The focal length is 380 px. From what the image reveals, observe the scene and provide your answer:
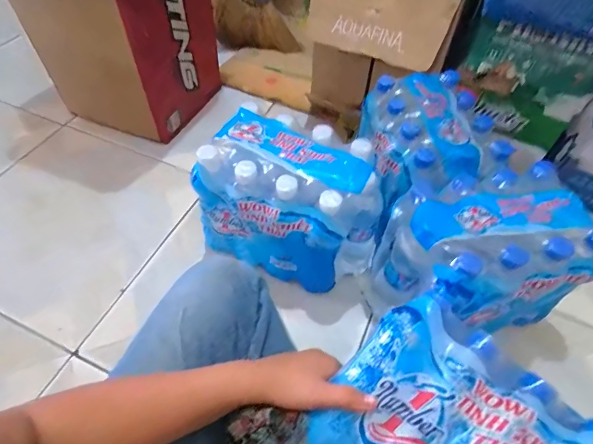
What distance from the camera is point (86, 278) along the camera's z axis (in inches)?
25.90

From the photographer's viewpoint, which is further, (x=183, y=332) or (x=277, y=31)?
(x=277, y=31)

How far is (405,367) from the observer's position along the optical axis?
1.268 ft

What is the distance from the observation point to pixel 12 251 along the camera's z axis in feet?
2.298

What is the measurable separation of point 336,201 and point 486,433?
0.297 m

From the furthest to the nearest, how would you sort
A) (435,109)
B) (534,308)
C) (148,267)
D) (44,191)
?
(44,191) > (148,267) > (435,109) > (534,308)

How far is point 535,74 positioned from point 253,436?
2.517 ft

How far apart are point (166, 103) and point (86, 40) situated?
18.9 centimetres

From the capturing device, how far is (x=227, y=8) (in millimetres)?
1037

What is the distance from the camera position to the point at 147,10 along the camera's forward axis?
694 millimetres

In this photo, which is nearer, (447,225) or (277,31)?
(447,225)

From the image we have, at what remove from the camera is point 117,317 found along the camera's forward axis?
622 millimetres

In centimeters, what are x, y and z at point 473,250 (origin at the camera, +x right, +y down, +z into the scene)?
(21.7, 3.5, 46.2)

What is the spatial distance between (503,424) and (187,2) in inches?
33.59

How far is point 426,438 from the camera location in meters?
0.361

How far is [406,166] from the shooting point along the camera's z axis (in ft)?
1.919

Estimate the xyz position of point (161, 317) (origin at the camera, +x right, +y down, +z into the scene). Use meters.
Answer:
(-0.175, 0.125, 0.492)

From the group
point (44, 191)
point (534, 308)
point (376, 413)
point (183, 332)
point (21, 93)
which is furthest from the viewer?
point (21, 93)

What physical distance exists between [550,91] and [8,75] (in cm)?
136.0

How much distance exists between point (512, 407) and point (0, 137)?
3.634 ft

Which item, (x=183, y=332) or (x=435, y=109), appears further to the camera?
(x=435, y=109)

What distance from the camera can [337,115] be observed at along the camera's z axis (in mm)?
941

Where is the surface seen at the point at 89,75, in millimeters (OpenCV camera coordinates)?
(-464, -330, 849)
